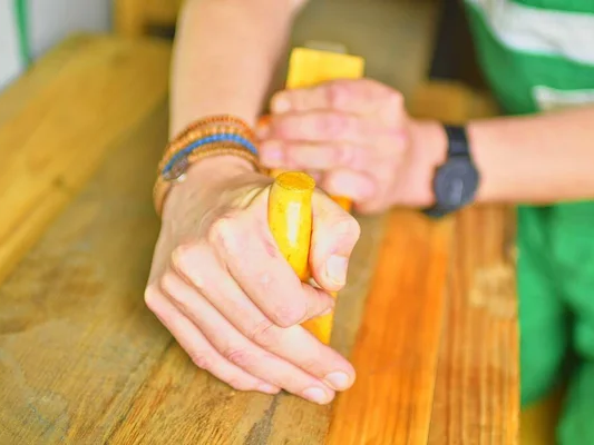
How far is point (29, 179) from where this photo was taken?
721mm

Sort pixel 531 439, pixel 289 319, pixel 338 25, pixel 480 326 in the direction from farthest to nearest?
pixel 338 25 > pixel 531 439 > pixel 480 326 > pixel 289 319

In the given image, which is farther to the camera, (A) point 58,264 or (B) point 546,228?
(B) point 546,228

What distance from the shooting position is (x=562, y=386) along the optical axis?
0.93m

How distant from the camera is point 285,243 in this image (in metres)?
0.46

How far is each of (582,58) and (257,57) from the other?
0.35 meters

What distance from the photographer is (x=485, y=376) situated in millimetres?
596

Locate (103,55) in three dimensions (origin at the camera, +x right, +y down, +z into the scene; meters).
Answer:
(-0.27, -0.24, 0.97)

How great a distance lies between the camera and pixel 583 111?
2.33ft

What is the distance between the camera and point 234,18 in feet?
2.33

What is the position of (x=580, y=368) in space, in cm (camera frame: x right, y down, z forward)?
(35, 18, 85)

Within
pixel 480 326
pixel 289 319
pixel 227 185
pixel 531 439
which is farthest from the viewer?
pixel 531 439

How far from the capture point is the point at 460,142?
2.36ft

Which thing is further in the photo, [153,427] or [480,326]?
[480,326]

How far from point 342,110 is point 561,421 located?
1.50ft

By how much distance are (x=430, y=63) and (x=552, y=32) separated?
23.0 inches

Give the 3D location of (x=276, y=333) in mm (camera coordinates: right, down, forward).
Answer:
(-14, 78, 486)

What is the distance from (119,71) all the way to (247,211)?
0.56 meters

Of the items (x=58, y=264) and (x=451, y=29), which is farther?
(x=451, y=29)

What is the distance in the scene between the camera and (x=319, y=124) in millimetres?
638

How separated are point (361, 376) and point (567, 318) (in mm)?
449

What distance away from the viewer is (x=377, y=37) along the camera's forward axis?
1.14 meters

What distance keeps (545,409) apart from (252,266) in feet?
1.91
